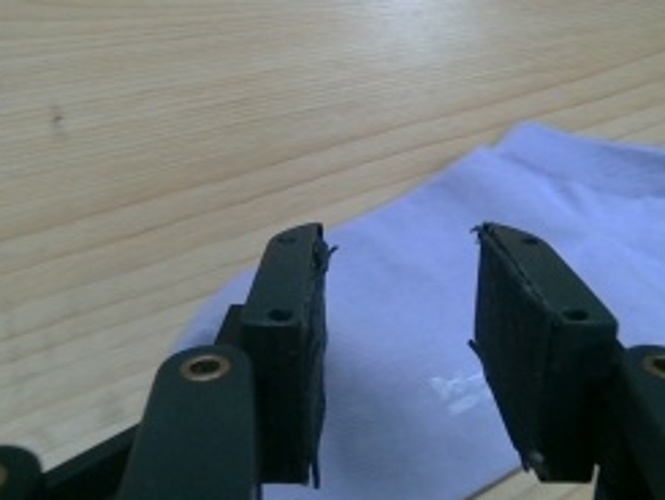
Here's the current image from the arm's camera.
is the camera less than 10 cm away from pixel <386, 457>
no
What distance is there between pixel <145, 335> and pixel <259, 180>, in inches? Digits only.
2.4
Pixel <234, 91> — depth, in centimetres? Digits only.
20.7
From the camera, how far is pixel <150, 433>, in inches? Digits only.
2.4
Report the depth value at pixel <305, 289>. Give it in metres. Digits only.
0.084
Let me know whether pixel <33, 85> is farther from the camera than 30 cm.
no
